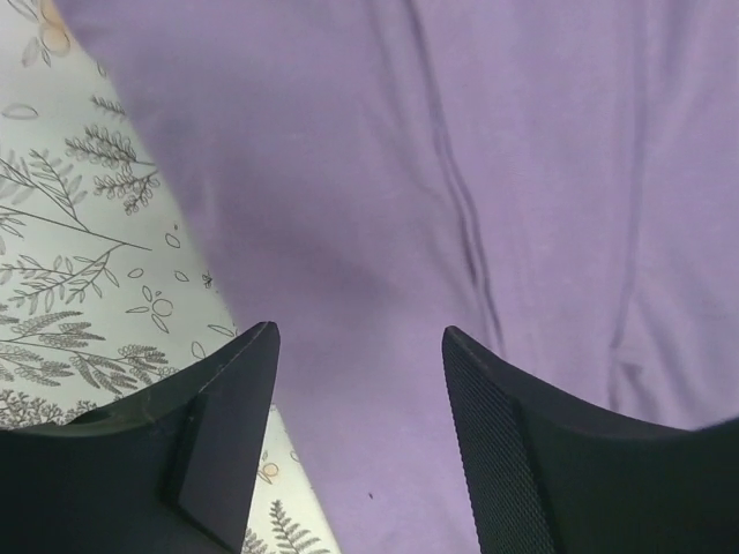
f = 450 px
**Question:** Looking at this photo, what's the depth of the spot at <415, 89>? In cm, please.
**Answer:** ~18.0 cm.

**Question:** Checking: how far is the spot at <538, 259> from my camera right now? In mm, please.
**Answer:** ~207 mm.

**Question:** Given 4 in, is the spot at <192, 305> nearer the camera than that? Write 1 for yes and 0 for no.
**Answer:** 0

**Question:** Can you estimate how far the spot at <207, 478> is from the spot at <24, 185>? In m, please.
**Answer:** ~0.151 m.

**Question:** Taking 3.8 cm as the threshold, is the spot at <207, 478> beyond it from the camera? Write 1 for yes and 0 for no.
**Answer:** 1

